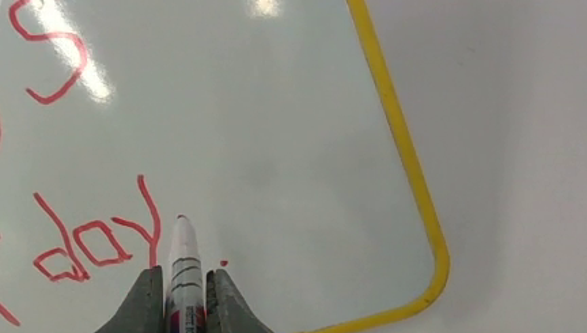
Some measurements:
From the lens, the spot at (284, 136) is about 24 centimetres away.
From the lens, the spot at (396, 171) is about 24 centimetres away.
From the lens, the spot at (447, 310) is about 29 centimetres away.
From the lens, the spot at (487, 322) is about 28 centimetres away.
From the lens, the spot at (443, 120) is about 35 centimetres away.
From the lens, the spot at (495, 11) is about 38 centimetres away.
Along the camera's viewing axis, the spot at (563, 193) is 30 centimetres out.
